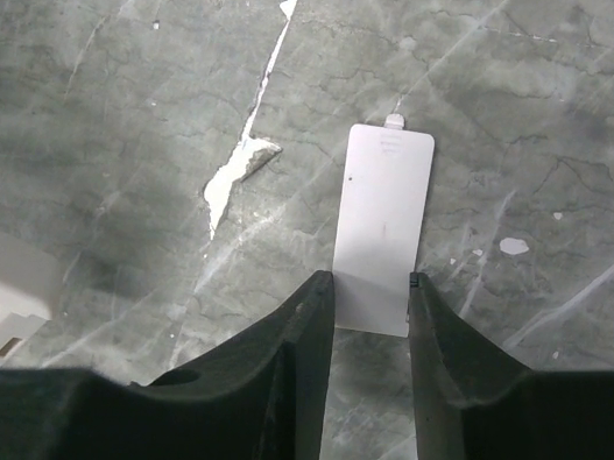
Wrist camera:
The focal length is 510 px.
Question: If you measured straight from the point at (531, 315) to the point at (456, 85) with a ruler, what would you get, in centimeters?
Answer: 7.2 centimeters

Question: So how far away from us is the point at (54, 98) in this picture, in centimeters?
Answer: 15.7 centimeters

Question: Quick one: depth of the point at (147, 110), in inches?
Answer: 6.0 inches

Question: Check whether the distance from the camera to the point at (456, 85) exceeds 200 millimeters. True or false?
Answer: false

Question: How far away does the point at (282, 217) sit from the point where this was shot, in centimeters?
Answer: 15.3 centimeters

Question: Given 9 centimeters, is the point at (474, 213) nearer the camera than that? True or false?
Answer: false

